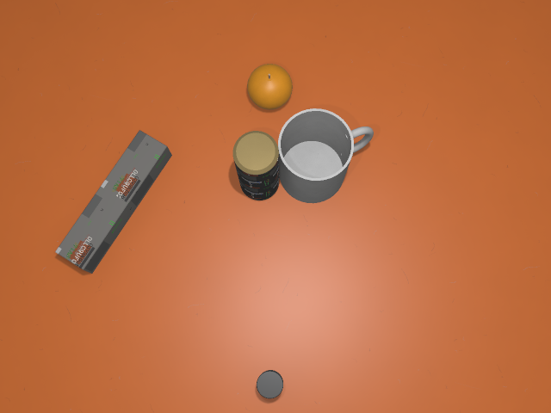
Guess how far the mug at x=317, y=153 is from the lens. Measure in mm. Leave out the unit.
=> 858
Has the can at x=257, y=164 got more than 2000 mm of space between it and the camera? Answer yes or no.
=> no
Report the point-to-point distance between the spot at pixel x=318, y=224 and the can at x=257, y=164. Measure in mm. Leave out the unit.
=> 160
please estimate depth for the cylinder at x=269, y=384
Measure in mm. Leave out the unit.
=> 759
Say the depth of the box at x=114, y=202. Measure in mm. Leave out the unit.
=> 808
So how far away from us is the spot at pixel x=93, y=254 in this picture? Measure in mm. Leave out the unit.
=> 794
